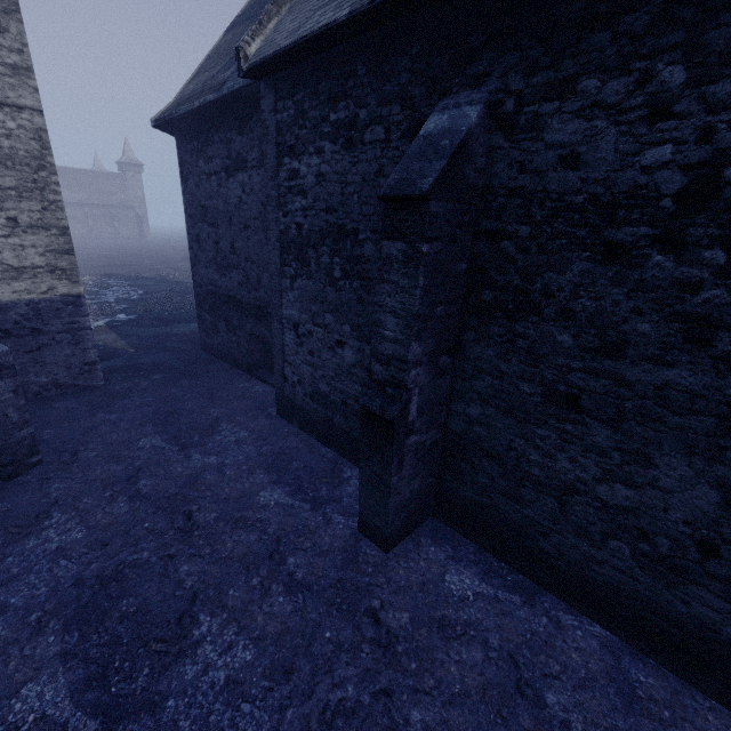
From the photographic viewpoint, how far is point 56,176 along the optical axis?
27.8 ft

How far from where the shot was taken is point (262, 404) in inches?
376

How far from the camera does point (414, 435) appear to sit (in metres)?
4.94

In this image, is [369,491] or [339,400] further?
[339,400]

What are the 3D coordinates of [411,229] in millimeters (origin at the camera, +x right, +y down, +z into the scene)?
(502, -1481, 3965)

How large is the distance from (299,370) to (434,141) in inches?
203

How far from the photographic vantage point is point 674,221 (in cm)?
319

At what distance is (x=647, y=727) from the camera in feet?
11.7

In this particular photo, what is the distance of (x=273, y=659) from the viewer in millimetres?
3971

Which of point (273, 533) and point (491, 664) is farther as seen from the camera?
point (273, 533)

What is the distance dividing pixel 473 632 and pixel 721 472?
3106 millimetres

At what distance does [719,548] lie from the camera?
137 inches

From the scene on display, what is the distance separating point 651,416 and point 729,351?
2.76 feet

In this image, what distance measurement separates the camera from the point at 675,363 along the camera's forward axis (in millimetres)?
3395

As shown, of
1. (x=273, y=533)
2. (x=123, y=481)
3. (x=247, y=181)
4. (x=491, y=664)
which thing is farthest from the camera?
(x=247, y=181)

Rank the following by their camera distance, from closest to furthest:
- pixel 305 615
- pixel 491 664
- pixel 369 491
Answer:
pixel 491 664
pixel 305 615
pixel 369 491

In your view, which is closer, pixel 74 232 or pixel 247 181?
pixel 247 181

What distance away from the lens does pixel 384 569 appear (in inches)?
200

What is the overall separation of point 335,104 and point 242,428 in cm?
657

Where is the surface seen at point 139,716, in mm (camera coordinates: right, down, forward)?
(-2141, 3333, 3469)

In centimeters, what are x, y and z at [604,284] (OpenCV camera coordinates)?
(239, -80, 365)

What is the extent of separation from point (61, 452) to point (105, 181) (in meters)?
91.3

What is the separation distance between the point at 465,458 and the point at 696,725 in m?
3.31
